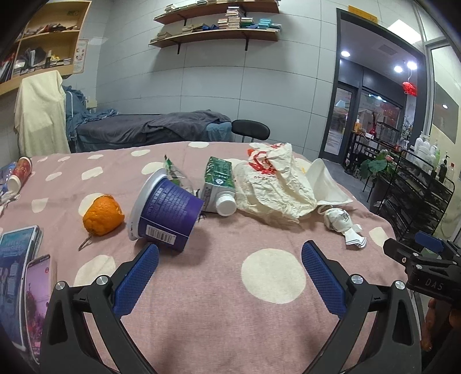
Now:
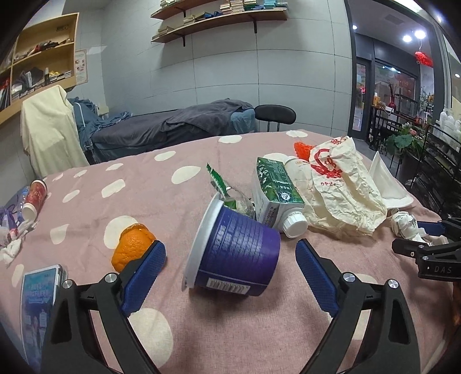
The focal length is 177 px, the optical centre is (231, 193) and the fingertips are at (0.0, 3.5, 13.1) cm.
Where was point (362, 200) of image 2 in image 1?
[292, 194]
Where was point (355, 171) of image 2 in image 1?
[288, 169]
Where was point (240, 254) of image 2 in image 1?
[170, 208]
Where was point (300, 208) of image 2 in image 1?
[231, 192]
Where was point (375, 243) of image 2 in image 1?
[303, 231]
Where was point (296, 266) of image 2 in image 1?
[222, 236]
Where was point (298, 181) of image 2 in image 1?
[238, 176]
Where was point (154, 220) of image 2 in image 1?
[121, 198]
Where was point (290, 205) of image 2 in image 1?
[222, 188]
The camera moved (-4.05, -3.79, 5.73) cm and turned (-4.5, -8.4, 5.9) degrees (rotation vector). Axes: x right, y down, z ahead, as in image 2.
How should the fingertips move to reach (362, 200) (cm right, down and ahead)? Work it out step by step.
Same point in image 1: (292, 194)
Lens distortion: too large to triangulate
Estimated depth ≈ 17.7 cm
Right of the camera ≈ 16.4 cm
Down from the camera ≈ 0.9 cm
Offset = (right, down, depth) - fingertips = (16.4, 0.9, 17.7) - (0.0, 3.5, 13.1) = (16.4, -2.6, 4.6) cm
Between the fingers? no
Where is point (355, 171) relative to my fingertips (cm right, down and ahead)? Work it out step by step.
Same point in image 1: (288, 169)
Lens distortion: too large to triangulate
Estimated depth ≈ 18.3 cm
Right of the camera ≈ 15.8 cm
Down from the camera ≈ -2.8 cm
Offset = (right, down, depth) - fingertips = (15.8, -2.8, 18.3) - (0.0, 3.5, 13.1) = (15.8, -6.3, 5.2) cm
Between the fingers? no
